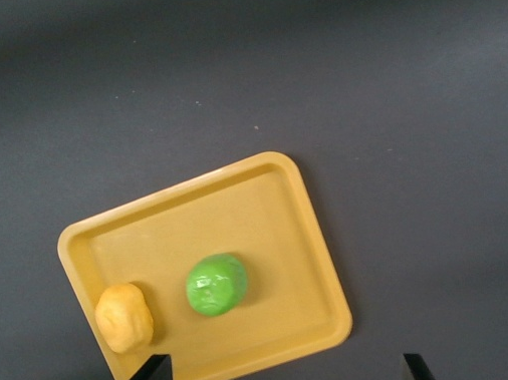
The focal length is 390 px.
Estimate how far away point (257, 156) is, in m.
0.47
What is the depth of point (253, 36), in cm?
47.3
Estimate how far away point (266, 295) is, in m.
0.52
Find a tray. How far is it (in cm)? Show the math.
Position in the image: (247, 210)
Edges: (169, 187), (238, 376)
Apparent size = sqrt((238 - 169)**2 + (376 - 187)**2) = 201 px
Actual size ~ 26.1 cm
Distance from the camera = focal length * actual size / apparent size = 390 * 26.1 / 201 = 50.6 cm
